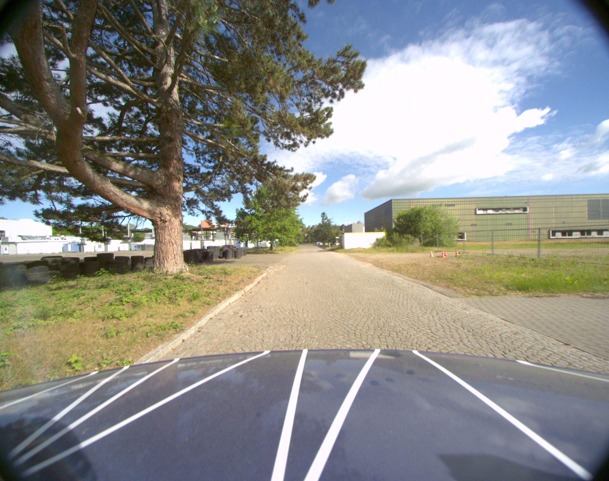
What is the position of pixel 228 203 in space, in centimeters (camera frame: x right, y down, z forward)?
(-567, -287, 1563)

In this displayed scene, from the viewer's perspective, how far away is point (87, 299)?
5512mm

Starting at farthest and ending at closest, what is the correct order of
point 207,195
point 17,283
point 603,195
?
point 603,195 > point 207,195 > point 17,283

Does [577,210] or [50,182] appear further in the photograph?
[577,210]

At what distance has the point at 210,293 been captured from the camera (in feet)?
21.5

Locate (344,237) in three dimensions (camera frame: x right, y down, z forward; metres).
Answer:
(5.96, -0.85, 32.93)

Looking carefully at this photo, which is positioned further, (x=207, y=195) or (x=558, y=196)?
(x=558, y=196)

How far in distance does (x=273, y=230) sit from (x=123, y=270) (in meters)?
22.8

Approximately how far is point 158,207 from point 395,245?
29.3 m

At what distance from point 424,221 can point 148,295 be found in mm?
32575

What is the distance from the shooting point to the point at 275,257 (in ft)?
74.4

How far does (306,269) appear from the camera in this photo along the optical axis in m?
13.3

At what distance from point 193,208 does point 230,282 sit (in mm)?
8589

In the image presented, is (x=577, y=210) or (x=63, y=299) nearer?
(x=63, y=299)

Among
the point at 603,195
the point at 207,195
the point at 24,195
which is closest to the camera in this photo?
the point at 24,195

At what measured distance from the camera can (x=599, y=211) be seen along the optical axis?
1803 inches

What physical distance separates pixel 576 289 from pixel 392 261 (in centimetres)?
1014

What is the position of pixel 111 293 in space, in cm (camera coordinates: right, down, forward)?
(-535, 139, 590)

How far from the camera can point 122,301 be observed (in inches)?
195

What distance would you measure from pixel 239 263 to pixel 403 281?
12.8 meters

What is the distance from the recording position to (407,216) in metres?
33.8

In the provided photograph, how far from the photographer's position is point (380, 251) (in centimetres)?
2820

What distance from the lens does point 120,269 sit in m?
11.2
